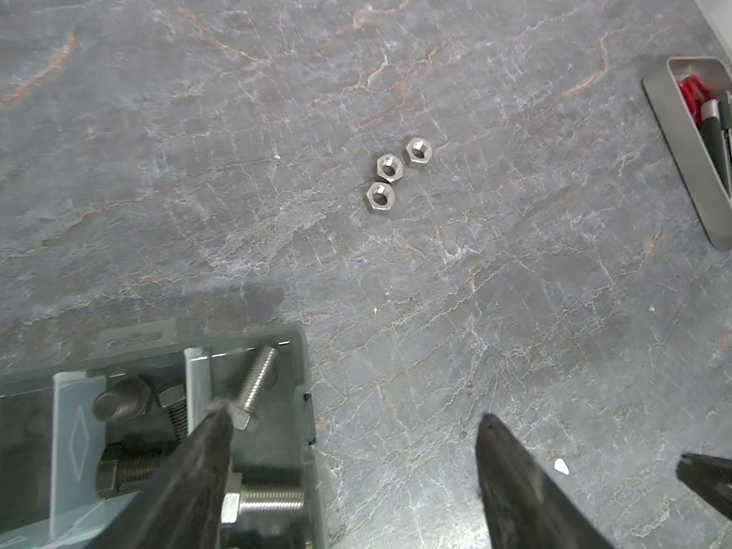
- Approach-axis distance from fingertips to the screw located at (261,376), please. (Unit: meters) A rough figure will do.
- The forward offset of the screw located at (261,376) from the gripper's fingertips along the gripper's pointing direction is 0.11 meters.
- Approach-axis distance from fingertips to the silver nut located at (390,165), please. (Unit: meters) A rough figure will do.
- The forward offset of the silver nut located at (390,165) from the gripper's fingertips along the gripper's pointing direction is 0.25 meters.
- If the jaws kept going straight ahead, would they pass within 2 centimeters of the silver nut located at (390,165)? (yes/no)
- no
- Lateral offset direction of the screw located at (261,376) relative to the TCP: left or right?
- Relative to the gripper, the screw located at (261,376) is on the left.
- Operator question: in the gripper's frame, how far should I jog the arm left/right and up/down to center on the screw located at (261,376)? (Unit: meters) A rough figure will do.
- In the gripper's own frame, pointing the fingers straight at the screw located at (261,376) calls for a shift of 0.06 meters to the left and 0.11 meters down.
